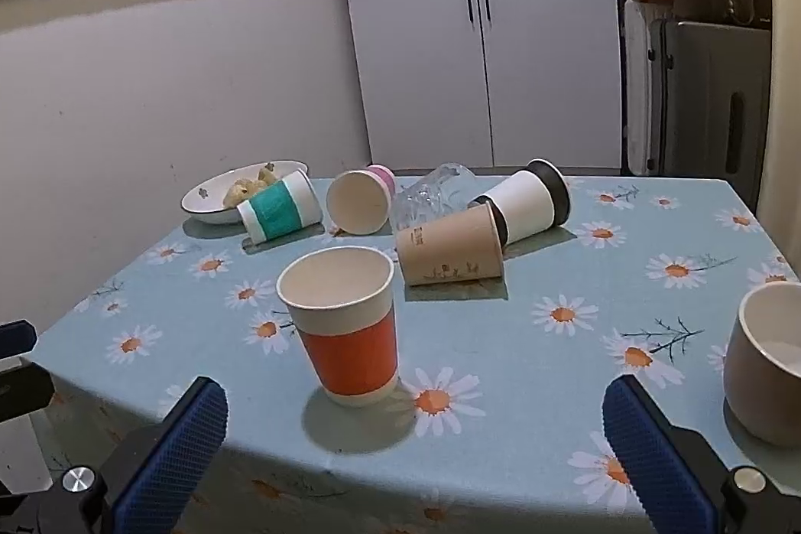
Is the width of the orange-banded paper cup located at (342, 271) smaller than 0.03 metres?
No

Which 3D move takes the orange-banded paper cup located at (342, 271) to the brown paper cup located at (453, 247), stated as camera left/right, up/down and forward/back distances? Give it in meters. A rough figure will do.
Right: 0.08 metres, up: 0.02 metres, forward: 0.08 metres

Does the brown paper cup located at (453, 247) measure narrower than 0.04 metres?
No

